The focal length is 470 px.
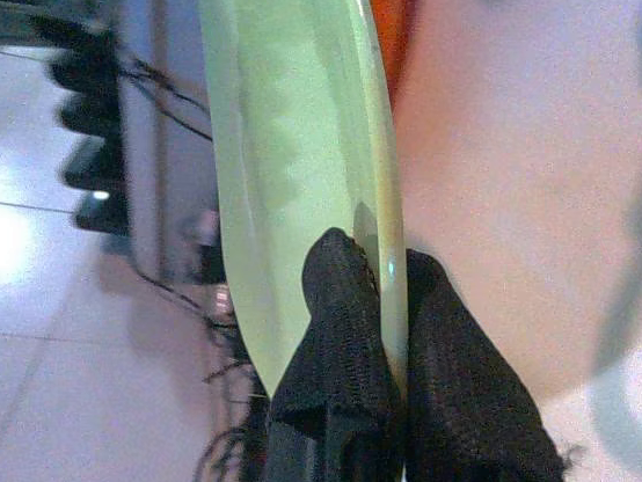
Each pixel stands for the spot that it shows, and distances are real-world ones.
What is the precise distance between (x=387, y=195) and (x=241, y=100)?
13.6cm

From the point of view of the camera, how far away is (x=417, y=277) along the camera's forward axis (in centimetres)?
7.7

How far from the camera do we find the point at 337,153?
14.2cm

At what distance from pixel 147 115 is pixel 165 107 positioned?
22mm

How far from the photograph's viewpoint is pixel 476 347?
65 millimetres

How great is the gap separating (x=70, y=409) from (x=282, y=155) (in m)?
0.59

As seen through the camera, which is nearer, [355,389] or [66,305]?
[355,389]

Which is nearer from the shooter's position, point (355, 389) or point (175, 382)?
point (355, 389)

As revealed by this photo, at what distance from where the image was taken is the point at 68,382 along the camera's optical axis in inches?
24.99

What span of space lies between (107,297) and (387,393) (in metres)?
0.76

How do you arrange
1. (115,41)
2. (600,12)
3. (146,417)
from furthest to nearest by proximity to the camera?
(146,417)
(115,41)
(600,12)

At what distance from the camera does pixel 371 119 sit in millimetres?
68

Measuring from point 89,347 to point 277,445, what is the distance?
0.71 metres

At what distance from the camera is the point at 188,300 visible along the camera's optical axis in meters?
0.74

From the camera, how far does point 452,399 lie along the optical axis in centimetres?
5.9

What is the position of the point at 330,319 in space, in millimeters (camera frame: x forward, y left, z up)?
(70, -1, -12)

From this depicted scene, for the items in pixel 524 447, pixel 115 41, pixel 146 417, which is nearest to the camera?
pixel 524 447

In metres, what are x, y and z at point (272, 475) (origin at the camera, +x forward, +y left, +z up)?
(0.059, 0.006, -0.030)

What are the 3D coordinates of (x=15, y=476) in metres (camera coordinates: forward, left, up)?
(0.538, 0.347, -0.268)

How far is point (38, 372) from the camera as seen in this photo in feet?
2.09

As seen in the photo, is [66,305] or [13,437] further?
[66,305]

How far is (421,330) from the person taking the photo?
6.8 centimetres

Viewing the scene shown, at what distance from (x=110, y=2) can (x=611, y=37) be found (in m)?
0.48
